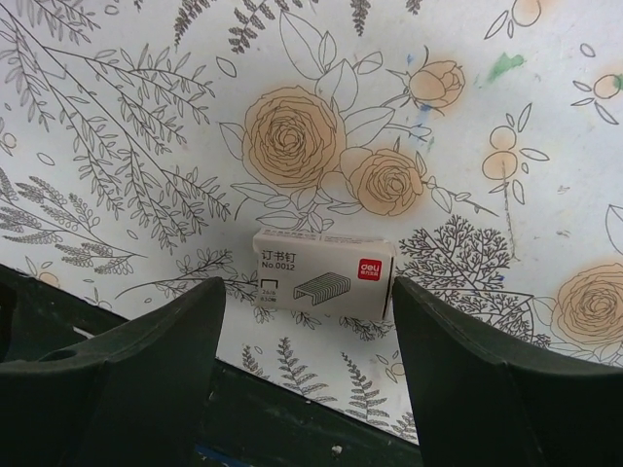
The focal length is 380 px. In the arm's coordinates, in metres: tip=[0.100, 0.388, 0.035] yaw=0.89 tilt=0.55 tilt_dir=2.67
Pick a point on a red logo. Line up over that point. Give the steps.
Red logo: pixel (370, 269)
Going straight down, the gripper lands at: (309, 281)
Gap right in the picture ~ 0.024 m
Gap up in the picture ~ 0.007 m
Picture right, in the arm's axes = (cos(yaw), sin(yaw)) = (cos(0.89), sin(0.89)) = (0.629, 0.777)
Picture up, in the arm's axes = (-sin(yaw), cos(yaw)) = (-0.777, 0.629)
Move = gap right * picture right + gap up * picture up = 0.024 * (0.629, 0.777) + 0.007 * (-0.777, 0.629) = (0.010, 0.023) m
Goal = tip + move = (0.100, 0.388) + (0.010, 0.023) = (0.110, 0.411) m
Distance to move = sqrt(0.010**2 + 0.023**2) = 0.025 m
Lined up to begin with (within 0.02 m)? 0.025 >= 0.02, so no
